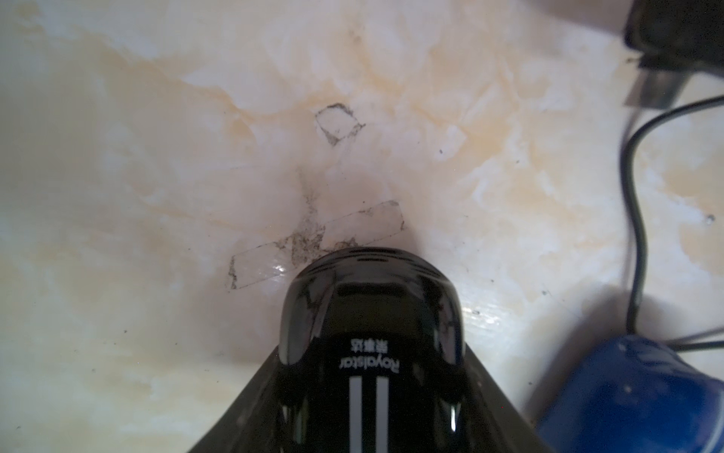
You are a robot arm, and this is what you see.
How far away from the viewer does the spot at pixel [100, 412] sit? In cm, please. Reply in plain English. I'd say 10.3 centimeters.
What distance separates the spot at pixel [512, 138] from the camera? In cm, please. Reply in plain English. The depth is 8.6 centimeters.
Find the distance between the spot at pixel [497, 208] and the camera. In cm, please. Reply in plain English. 9.1 centimeters.
How far does the camera sit from the spot at pixel [172, 116]? In cm, please. Reply in plain English. Roughly 8.0 centimeters from the viewpoint.
How long would a straight line from the spot at pixel [98, 333] to the spot at pixel [100, 412] be? In cm, please. Reply in plain English. It comes to 3.5 centimeters.
